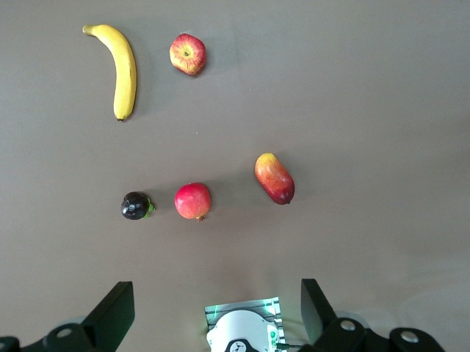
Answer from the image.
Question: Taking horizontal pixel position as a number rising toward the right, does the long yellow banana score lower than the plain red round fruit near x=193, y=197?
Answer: Yes

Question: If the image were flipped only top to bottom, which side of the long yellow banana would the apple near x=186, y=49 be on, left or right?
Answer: Right

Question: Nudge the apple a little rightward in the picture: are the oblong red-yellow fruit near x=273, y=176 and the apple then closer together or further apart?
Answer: Closer together

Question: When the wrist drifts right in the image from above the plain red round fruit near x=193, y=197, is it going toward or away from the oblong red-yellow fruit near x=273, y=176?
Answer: Toward

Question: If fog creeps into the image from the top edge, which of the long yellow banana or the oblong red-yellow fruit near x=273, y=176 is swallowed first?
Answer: The long yellow banana

